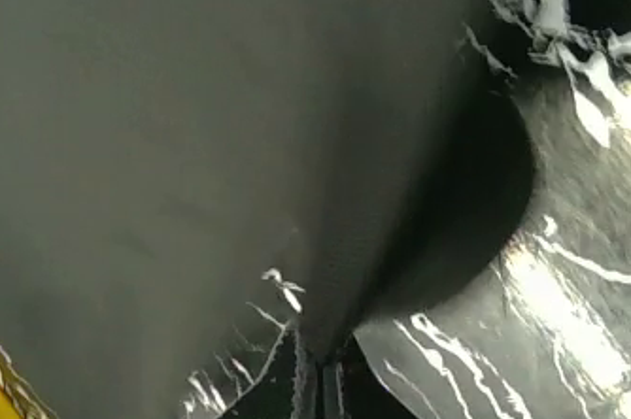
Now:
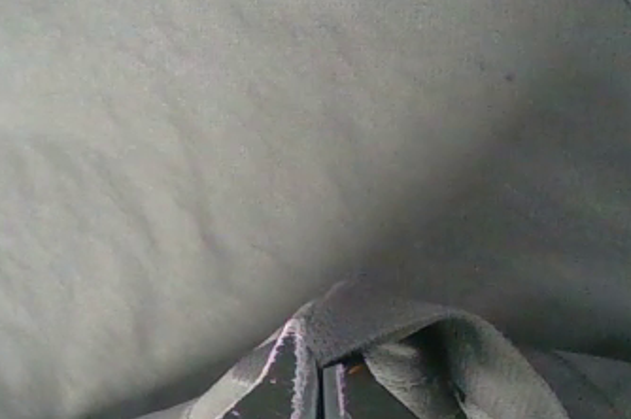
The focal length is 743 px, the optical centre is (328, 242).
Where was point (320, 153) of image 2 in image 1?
out of view
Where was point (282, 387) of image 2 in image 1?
on the gripper
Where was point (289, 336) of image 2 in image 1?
on the gripper
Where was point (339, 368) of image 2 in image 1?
on the gripper
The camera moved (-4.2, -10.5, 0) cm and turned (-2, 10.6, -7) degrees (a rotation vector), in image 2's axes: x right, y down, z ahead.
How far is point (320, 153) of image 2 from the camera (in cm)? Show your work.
In image 1: out of view, so can't triangulate
Depth ≈ 22.6 cm
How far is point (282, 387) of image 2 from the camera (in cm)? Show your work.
In image 1: it moves with the camera, so can't triangulate
Depth ≈ 10.8 cm
